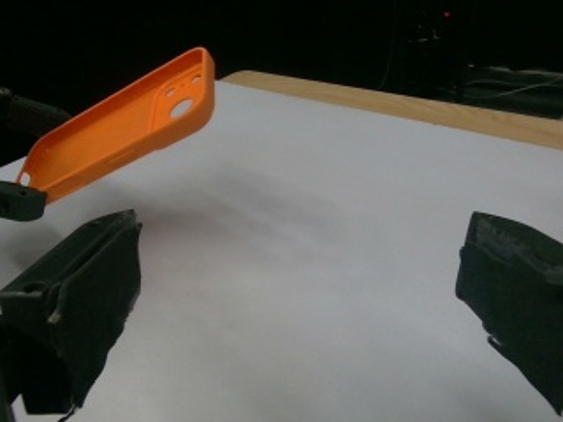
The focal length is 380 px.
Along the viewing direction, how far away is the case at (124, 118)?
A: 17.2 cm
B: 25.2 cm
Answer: B: 25.2 cm
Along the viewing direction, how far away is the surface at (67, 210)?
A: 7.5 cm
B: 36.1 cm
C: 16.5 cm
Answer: B: 36.1 cm
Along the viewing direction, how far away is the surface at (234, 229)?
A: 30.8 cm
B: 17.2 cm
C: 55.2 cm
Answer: A: 30.8 cm
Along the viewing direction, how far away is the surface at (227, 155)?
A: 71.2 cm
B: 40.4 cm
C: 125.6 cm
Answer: B: 40.4 cm
